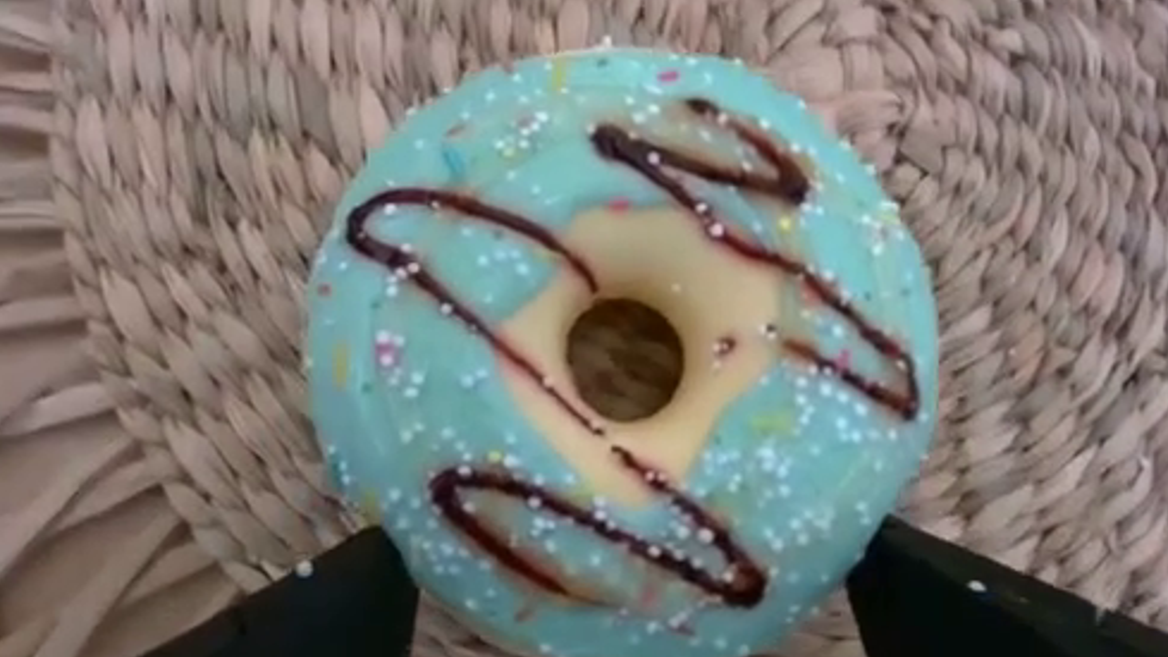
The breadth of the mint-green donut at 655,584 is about 7.3 cm.
